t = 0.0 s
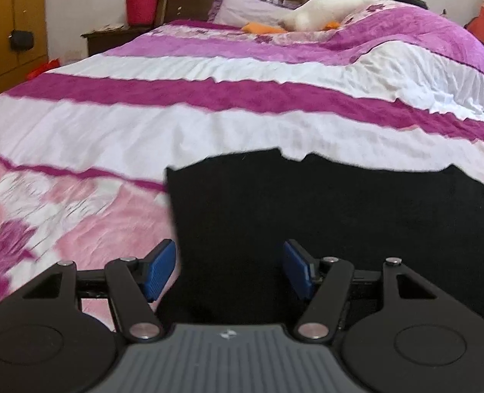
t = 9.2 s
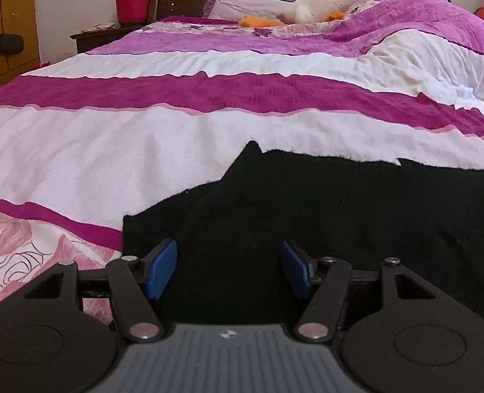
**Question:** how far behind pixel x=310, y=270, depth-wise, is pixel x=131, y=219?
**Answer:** Approximately 67 millimeters

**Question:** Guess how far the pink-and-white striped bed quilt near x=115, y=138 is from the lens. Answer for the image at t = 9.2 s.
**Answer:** Approximately 260 millimeters

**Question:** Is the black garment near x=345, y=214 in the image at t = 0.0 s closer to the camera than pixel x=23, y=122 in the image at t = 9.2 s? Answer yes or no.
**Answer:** Yes

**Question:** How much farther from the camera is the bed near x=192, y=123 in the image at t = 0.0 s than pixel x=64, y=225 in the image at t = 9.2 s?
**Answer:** 219 millimeters

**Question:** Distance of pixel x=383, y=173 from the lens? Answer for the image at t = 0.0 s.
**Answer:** Approximately 305 millimeters

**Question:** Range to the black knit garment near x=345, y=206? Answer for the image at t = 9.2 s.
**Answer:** Approximately 186 millimeters

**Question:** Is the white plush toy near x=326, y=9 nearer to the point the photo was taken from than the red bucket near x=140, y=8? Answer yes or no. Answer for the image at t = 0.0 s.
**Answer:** Yes

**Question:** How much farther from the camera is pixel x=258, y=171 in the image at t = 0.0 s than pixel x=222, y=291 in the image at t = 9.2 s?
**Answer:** 157 millimeters

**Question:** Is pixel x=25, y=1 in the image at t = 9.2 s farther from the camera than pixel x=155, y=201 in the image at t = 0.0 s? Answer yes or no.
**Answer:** Yes

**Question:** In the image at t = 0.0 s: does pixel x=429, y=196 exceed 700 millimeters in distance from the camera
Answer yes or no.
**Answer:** No

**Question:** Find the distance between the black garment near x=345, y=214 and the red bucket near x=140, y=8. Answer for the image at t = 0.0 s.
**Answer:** Approximately 1937 millimeters

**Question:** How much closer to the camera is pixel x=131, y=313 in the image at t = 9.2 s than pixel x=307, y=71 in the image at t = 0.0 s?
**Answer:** 581 millimeters

